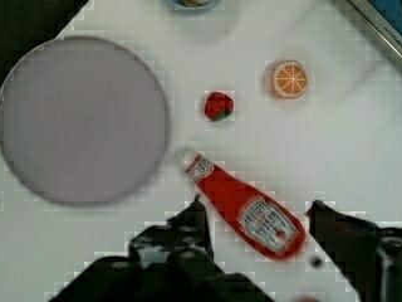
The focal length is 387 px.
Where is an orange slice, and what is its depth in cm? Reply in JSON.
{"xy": [289, 78], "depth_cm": 58.1}
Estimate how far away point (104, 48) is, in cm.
56.7
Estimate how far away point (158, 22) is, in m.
0.578
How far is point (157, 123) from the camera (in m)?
0.576
